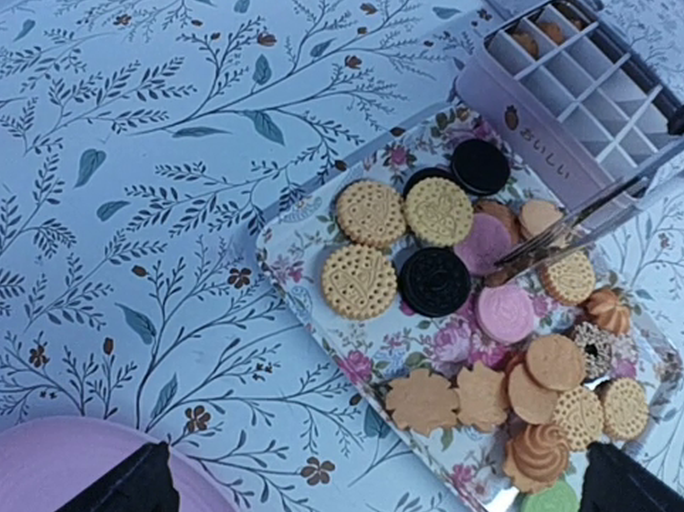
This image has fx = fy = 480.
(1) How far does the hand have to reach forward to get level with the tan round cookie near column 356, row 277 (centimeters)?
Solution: 19.3
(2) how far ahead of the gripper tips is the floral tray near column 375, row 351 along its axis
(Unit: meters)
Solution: 0.170
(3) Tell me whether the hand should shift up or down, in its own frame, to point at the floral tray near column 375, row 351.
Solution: down
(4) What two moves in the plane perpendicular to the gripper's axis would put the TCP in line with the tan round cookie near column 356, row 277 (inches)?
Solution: 0.5 to the left; 2.5 down
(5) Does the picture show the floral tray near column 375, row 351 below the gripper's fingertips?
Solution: no
